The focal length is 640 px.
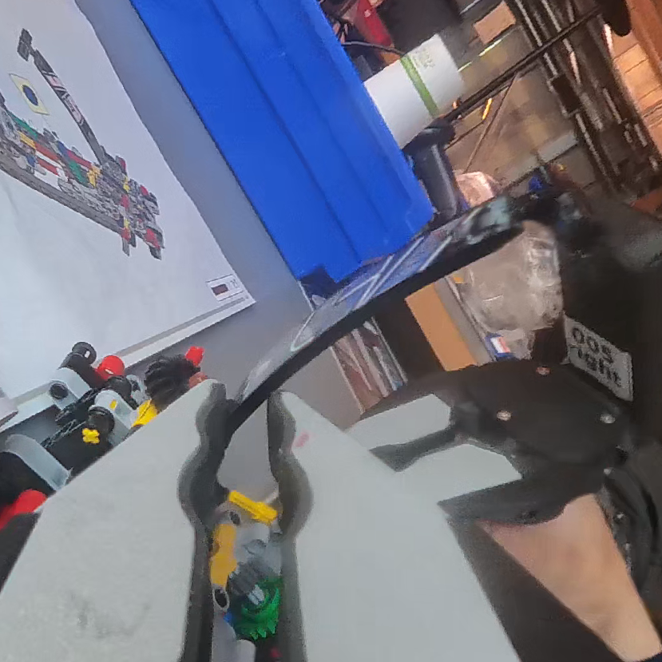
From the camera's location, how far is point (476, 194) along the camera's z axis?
3.00 metres

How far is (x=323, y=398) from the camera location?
1.376 ft

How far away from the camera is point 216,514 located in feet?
0.59

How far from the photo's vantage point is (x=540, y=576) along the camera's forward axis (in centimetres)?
29.3

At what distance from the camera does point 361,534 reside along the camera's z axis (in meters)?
0.09

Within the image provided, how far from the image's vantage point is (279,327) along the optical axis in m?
0.42

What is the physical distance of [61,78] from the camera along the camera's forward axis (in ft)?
1.04

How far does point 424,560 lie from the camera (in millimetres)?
85

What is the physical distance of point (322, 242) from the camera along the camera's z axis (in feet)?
1.63
